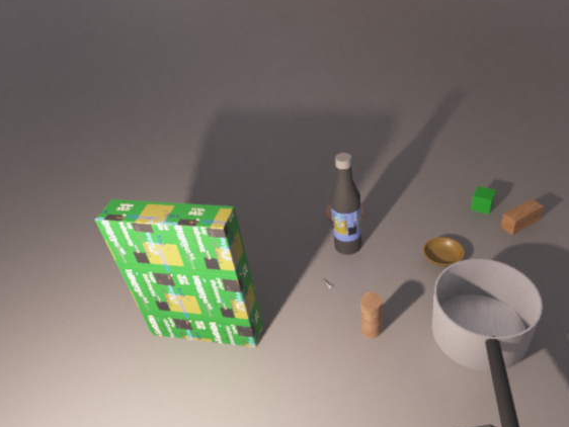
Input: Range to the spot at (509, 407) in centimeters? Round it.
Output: Roughly 62 centimetres
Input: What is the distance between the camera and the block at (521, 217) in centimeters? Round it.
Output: Roughly 99 centimetres
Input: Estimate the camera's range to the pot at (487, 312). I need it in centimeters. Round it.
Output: Roughly 87 centimetres
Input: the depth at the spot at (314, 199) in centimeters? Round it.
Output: Roughly 119 centimetres
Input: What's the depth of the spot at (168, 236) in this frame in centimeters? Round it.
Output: Roughly 74 centimetres
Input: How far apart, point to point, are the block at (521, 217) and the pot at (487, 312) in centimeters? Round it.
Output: Roughly 25 centimetres
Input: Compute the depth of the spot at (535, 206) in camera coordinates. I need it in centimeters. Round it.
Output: Roughly 101 centimetres
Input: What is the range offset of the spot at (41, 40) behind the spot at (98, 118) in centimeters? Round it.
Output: Roughly 73 centimetres
